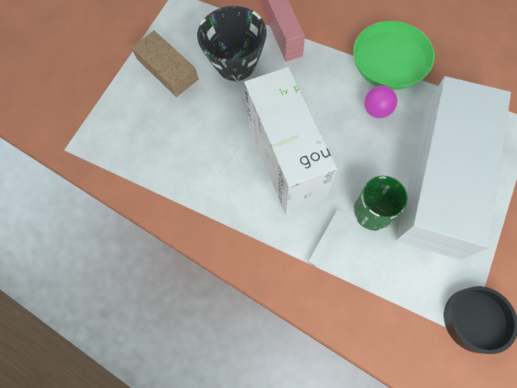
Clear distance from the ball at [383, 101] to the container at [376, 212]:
0.10 metres
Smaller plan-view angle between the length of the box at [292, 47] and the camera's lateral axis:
71°
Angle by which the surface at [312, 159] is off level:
0°
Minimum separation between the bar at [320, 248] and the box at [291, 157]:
0.02 metres
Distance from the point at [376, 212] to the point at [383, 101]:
0.14 metres
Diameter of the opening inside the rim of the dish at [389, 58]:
0.11 metres
